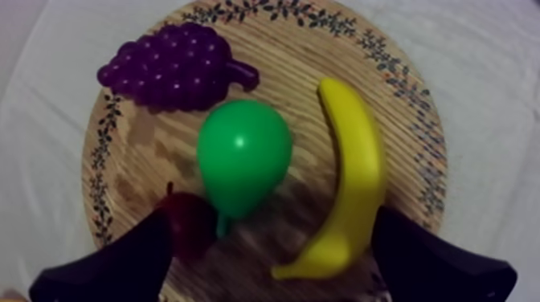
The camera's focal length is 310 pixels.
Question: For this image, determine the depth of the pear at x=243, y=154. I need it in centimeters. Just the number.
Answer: 19

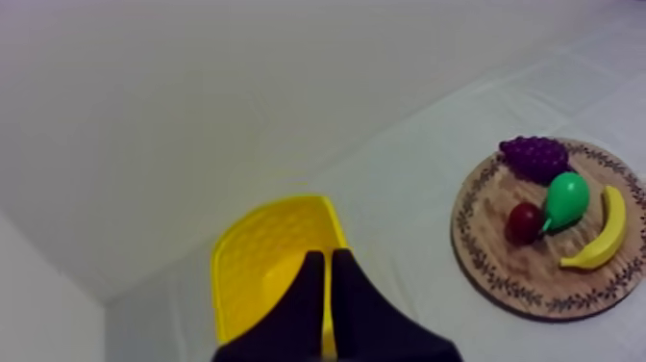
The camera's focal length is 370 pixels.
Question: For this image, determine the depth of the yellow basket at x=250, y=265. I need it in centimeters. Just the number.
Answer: 58

